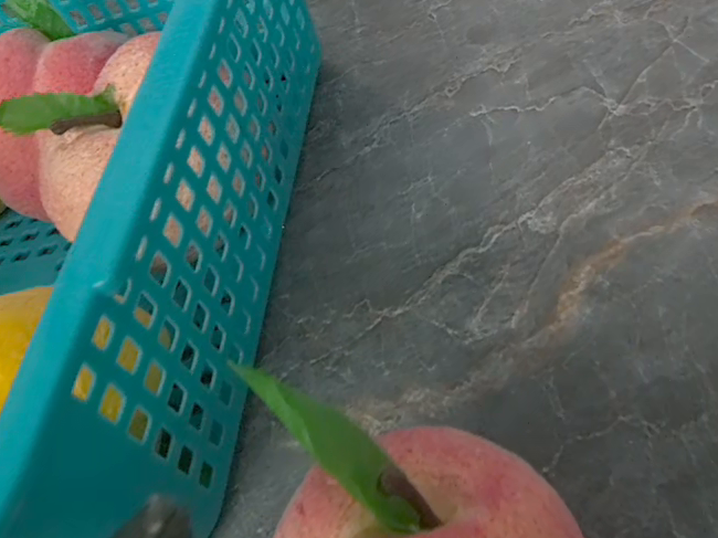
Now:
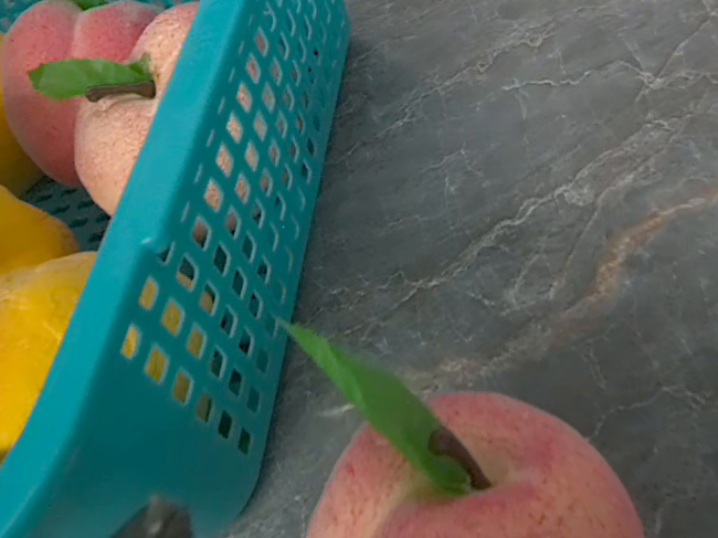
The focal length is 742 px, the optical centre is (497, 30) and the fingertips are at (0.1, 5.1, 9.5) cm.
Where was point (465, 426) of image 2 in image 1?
[417, 464]
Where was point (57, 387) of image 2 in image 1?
[7, 430]
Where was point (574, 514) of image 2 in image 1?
out of view
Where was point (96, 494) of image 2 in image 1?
[48, 535]
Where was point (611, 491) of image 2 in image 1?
[560, 527]
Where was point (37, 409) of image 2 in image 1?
out of view
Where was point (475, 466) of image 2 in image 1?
[425, 505]
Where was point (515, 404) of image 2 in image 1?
[468, 439]
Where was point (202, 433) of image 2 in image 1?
[161, 468]
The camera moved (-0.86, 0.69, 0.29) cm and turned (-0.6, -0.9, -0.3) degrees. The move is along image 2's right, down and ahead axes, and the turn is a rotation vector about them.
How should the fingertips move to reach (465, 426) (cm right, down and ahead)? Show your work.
Same point in image 1: (417, 464)
Lens distortion: small
Without the rotation = (417, 464) rotated by (0.6, 0.9, 0.3) degrees = (427, 453)
Disparity in x = 427 − 465 = -38 px
Pixels from centre = 427 − 497 = -70 px
Depth = (focal length × move right − pixels from centre × move ahead) / disparity = (742 × (-0.86) − (-70) × 0.29) / (-38) = (-638.12 − (-20.3)) / (-38) = -617.82 / (-38) = 16.3 cm
Right of the camera ≈ -0.7 cm
Down from the camera ≈ 8.1 cm
Offset = (right, down, depth) − fingertips = (-0.7, 8.1, 16.3) − (0.1, 5.1, 9.5) = (-0.8, 3.0, 6.8) cm
Between the fingers? no
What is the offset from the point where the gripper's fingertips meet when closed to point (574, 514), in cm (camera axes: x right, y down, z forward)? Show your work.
Same point in image 1: out of view, so can't triangulate
Depth by eye ≈ 14.0 cm
Right of the camera ≈ 1.5 cm
Down from the camera ≈ 8.5 cm
Offset = (right, down, depth) − fingertips = (1.5, 8.5, 14.0) − (0.1, 5.1, 9.5) = (1.4, 3.4, 4.5) cm
Between the fingers? no
